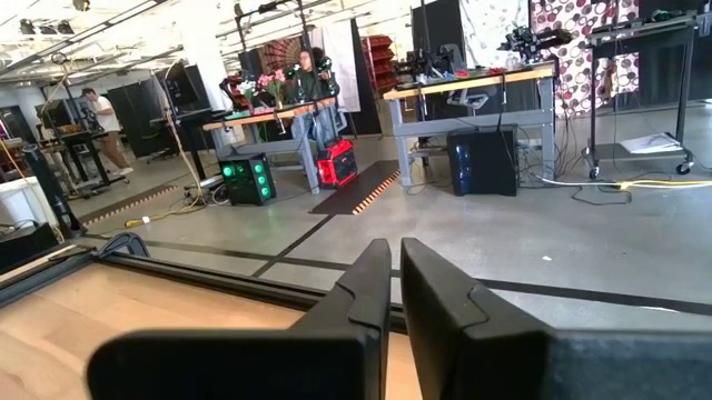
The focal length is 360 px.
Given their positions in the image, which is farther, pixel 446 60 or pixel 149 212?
pixel 149 212

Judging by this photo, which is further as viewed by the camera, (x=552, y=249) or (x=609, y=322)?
(x=552, y=249)

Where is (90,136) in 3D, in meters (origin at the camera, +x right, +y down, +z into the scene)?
(-3.711, -0.857, 4.996)

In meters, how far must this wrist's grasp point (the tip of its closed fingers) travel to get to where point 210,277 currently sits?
0.44

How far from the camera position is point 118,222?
3871 millimetres

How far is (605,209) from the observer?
210.4cm

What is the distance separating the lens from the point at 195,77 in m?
4.23

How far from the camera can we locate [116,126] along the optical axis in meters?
5.07

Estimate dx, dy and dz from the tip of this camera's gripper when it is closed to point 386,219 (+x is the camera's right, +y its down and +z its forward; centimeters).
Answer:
(22.1, 14.4, 250.1)

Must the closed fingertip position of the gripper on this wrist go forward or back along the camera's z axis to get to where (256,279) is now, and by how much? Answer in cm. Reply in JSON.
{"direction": "forward", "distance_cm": 35.1}

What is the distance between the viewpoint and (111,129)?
5078mm

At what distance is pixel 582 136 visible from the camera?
11.208ft

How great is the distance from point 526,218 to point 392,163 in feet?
6.13

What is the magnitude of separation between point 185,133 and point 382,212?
245.0cm

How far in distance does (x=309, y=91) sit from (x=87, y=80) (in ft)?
12.07

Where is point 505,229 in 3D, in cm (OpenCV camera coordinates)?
(89.7, 19.3, 212.6)

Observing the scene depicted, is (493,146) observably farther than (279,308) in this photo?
Yes

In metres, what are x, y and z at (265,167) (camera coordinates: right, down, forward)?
(-0.883, -0.296, 3.557)

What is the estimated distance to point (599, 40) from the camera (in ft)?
9.26

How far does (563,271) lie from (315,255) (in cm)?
138.9

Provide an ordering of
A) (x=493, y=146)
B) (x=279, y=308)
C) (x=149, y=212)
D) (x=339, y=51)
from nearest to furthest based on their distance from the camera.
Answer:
(x=279, y=308)
(x=493, y=146)
(x=149, y=212)
(x=339, y=51)

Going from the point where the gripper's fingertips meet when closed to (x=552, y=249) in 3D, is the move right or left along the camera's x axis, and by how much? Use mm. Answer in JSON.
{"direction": "right", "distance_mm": 1007}

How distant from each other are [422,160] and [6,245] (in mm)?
3000

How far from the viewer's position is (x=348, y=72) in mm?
4774

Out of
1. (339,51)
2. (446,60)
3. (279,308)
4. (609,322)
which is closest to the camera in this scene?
(279,308)

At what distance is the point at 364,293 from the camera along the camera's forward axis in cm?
7.0

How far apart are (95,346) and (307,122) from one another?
3163mm
